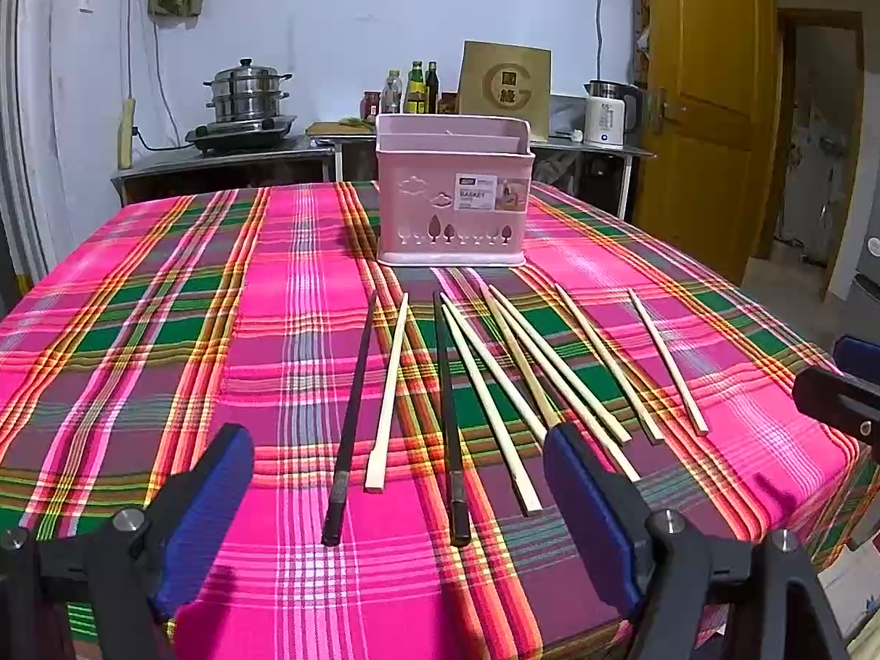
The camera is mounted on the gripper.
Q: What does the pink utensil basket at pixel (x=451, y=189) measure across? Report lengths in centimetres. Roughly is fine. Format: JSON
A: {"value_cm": 14}
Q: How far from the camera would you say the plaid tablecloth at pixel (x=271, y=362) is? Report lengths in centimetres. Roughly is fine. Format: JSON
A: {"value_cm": 28}
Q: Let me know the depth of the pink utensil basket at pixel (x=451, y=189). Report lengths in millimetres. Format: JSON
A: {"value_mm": 392}
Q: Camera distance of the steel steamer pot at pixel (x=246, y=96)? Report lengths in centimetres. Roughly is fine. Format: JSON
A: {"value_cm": 128}
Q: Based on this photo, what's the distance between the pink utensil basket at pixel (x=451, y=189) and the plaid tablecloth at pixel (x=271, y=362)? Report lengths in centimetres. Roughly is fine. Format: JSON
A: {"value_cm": 22}
